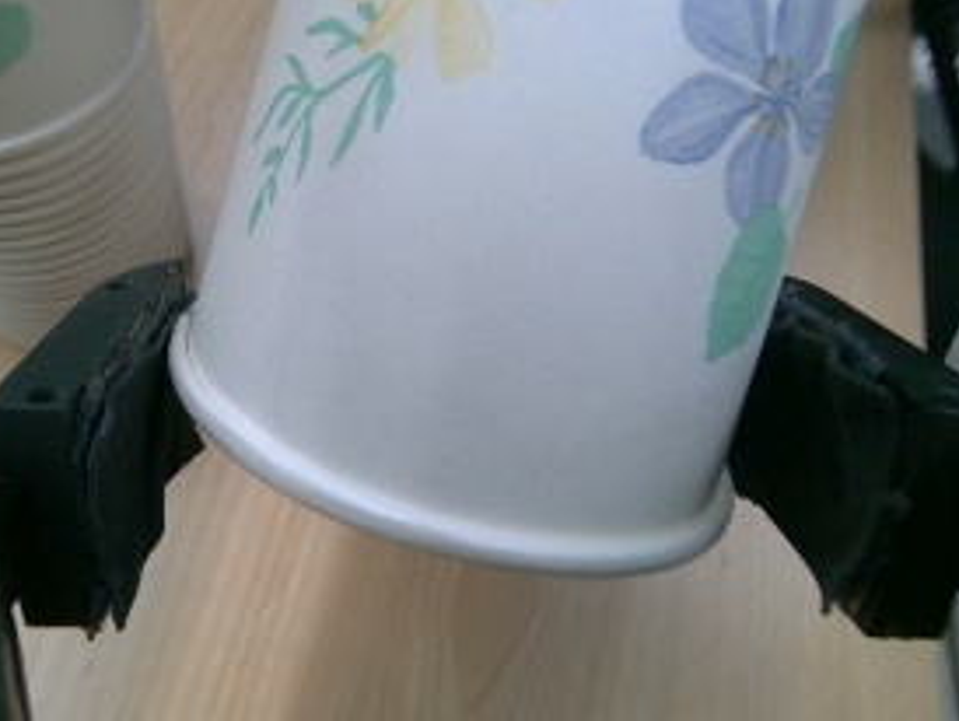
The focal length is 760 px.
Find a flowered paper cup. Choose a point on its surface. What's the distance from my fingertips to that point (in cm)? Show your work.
Where the fingertips would meet: at (438, 314), depth: about 11.2 cm
Flowered paper cup: at (558, 54), depth: about 5.8 cm
Ahead = object depth - fingertip depth = 5.8 - 11.2 = -5.4 cm
Right of the fingertips: about 0.4 cm
Down from the fingertips: about -2.1 cm
Distance = sqrt(ahead^2 + right^2 + down^2) = sqrt((-5.4)^2 + 0.4^2 + (-2.1)^2) = 5.8 cm
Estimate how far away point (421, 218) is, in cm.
6.1
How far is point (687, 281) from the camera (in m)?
0.06
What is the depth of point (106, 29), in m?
0.14
